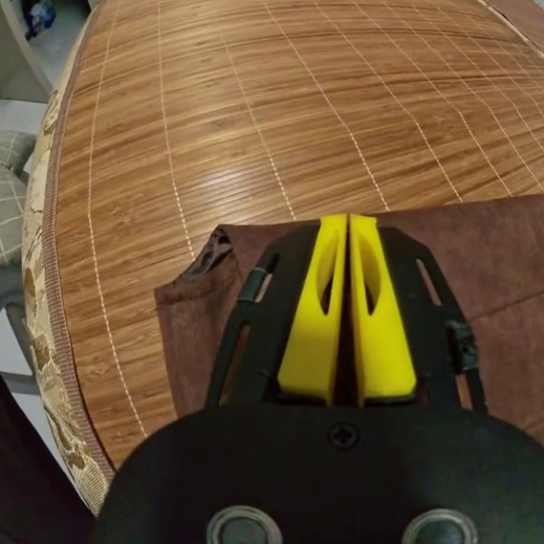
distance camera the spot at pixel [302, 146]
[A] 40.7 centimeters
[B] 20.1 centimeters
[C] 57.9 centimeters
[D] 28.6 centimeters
[B]
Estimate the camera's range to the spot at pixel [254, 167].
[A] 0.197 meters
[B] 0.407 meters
[A]
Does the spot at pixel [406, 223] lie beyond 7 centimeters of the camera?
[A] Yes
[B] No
[A]
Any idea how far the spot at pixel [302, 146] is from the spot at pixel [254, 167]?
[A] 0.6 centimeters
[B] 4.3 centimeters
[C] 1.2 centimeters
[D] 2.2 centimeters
[B]
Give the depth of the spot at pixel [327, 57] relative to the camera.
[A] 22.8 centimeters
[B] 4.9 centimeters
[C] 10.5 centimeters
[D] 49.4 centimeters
[A]
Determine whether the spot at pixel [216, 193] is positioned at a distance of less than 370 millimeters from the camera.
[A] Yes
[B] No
[A]
